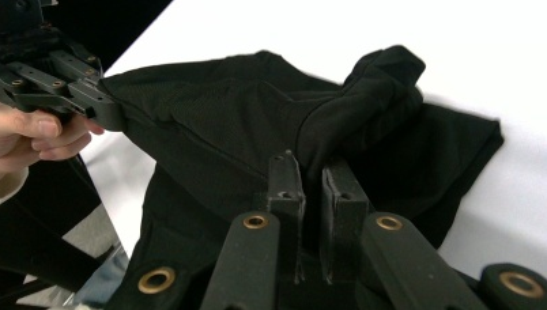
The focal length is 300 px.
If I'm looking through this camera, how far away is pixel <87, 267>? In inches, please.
20
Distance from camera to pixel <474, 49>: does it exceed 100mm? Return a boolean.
true
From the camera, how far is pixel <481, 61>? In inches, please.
7
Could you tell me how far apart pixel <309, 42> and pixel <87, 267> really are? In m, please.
0.51
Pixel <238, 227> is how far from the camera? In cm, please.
7
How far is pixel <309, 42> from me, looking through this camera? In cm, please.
27
